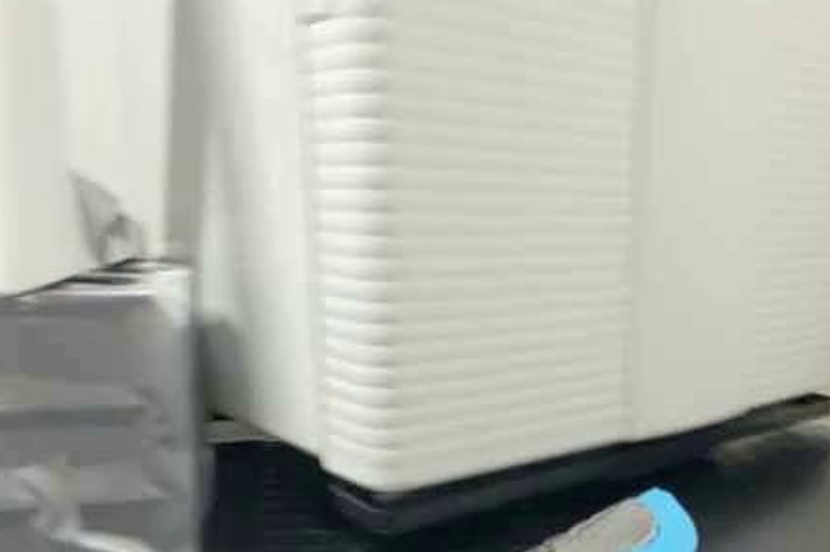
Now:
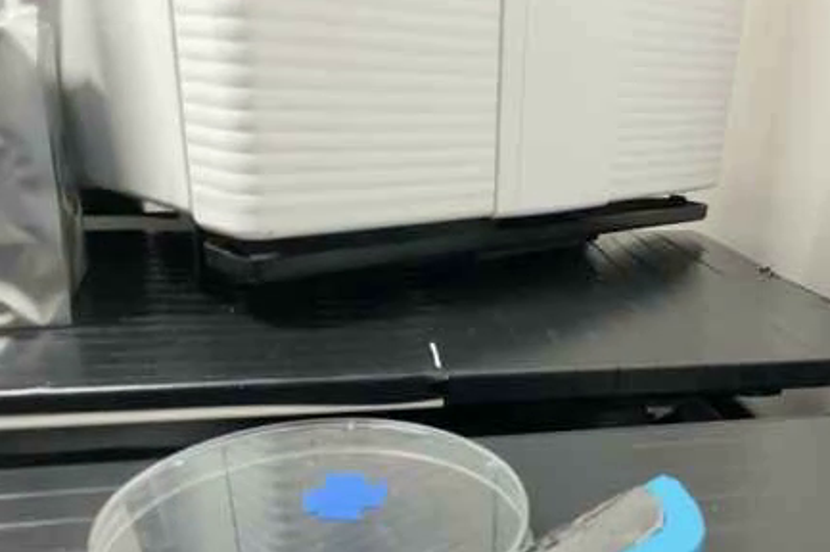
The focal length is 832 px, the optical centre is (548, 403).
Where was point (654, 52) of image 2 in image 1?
[786, 262]
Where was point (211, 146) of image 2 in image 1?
[350, 400]
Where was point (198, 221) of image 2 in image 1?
[330, 469]
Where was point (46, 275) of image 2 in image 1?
[176, 529]
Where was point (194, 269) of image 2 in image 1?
[314, 491]
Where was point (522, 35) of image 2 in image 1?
[657, 262]
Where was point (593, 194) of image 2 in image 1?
[726, 406]
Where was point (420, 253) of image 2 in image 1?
[550, 484]
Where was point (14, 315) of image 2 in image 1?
out of view
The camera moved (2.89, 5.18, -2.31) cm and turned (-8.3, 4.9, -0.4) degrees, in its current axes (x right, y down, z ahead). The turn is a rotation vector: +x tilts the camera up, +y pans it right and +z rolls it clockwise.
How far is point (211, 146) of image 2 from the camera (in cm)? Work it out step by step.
Match in image 1: (350, 400)
Lens distortion: small
Corrected for the turn = (350, 400) rotated by (8.3, -4.9, 0.4) degrees = (271, 275)
Disparity in y = 275 - 146 = 129 px
Pixels from centre = 275 - 403 = -128 px
Depth = (focal length * move down - pixels from centre * move ahead) / disparity = (832 * 5.18 - (-128) * (-2.31)) / 129 = (4309.76 - 295.68) / 129 = 4014.08 / 129 = 31.1 cm
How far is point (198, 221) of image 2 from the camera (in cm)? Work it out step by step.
Match in image 1: (330, 469)
Lens distortion: small
Corrected for the turn = (330, 469) rotated by (8.3, -4.9, 0.4) degrees = (252, 347)
Disparity in y = 347 - 221 = 126 px
Pixels from centre = 347 - 403 = -56 px
Depth = (focal length * move down - pixels from centre * move ahead) / disparity = (832 * 5.18 - (-56) * (-2.31)) / 126 = (4309.76 - 129.36) / 126 = 4180.4 / 126 = 33.2 cm
